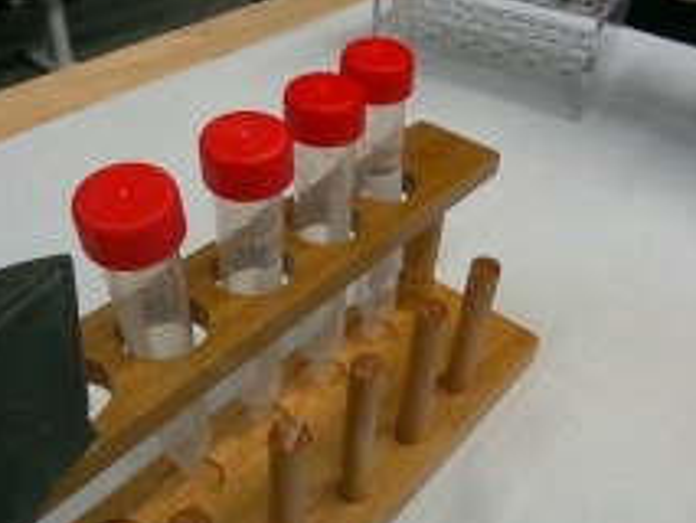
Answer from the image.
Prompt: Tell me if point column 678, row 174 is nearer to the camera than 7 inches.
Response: no

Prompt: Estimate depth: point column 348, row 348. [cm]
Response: Point column 348, row 348 sits about 26.9 centimeters away.

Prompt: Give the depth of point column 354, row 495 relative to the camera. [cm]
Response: It's roughly 21.6 centimeters from the lens.

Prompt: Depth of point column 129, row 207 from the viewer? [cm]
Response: Looks like 14.0 centimeters.

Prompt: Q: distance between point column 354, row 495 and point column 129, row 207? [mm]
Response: Close to 120 millimeters.

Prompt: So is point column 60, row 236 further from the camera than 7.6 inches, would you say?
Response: yes

